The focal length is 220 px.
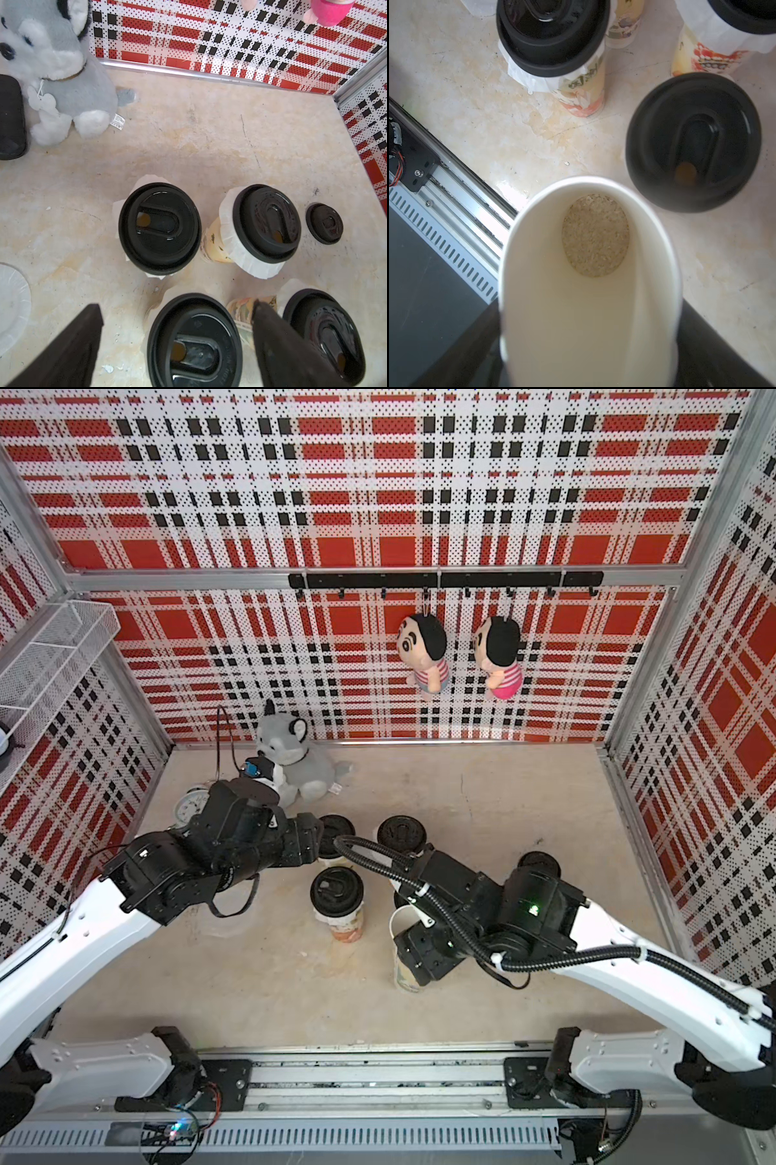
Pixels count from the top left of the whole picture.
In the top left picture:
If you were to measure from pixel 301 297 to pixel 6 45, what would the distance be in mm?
439

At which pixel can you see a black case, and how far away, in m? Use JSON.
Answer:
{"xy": [3, 116], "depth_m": 0.340}

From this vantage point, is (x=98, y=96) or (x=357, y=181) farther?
(x=357, y=181)

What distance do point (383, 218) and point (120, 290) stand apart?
666 mm

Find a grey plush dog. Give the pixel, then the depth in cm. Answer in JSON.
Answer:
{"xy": [61, 67], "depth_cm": 27.8}

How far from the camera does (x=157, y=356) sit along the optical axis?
18.2 centimetres

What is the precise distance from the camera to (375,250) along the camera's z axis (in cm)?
55.6

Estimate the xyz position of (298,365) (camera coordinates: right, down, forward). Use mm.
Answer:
(29, 44, 63)

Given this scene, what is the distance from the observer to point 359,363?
0.23 meters

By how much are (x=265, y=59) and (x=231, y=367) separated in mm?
684

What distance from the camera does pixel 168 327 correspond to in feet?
0.61

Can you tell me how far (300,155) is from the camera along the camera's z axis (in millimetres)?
593

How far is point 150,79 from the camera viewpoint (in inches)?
20.48

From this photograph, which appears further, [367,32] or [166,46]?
[367,32]

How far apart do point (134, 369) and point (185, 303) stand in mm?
198

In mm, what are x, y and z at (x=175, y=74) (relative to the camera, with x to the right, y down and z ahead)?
(-49, -287, 555)

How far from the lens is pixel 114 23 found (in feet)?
1.54

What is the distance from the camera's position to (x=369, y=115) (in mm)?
715

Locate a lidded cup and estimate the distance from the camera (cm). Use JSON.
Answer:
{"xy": [195, 342], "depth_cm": 18.8}

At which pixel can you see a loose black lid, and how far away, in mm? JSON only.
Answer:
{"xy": [323, 223], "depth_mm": 510}
